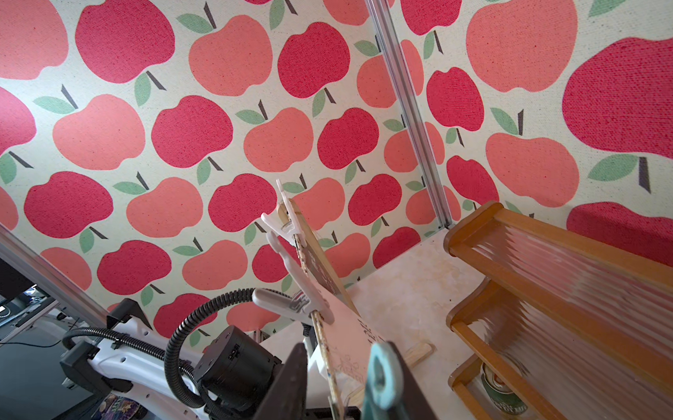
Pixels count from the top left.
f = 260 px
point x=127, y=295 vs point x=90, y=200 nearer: Point x=90, y=200.
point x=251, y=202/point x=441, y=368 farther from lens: Point x=251, y=202.
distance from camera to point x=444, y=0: 47.6 cm.
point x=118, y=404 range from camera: 85.5 cm.
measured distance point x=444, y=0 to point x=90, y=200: 89.8 cm.
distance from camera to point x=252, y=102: 65.6 cm.
